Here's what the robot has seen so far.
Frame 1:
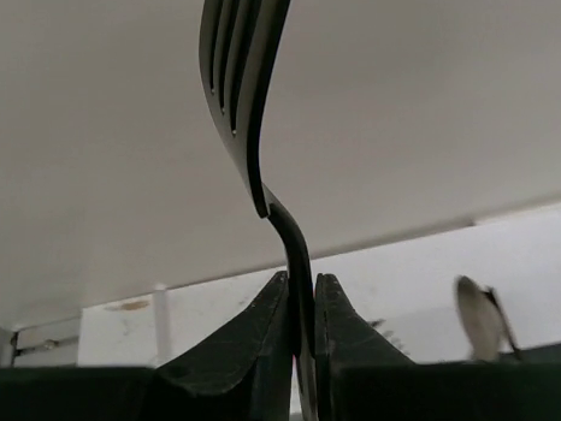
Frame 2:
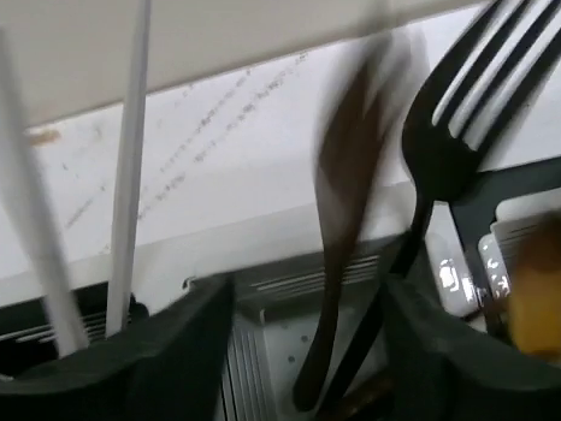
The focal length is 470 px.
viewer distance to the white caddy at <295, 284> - 15.2 cm
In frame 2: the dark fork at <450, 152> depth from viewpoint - 12.0 cm
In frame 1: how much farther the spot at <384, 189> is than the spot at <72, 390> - 38.0 cm
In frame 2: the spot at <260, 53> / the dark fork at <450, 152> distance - 22.7 cm
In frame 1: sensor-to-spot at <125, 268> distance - 46.2 cm
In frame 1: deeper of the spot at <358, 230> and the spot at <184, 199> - the spot at <358, 230>
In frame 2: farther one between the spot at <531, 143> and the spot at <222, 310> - the spot at <531, 143>
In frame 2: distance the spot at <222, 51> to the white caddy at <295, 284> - 20.7 cm
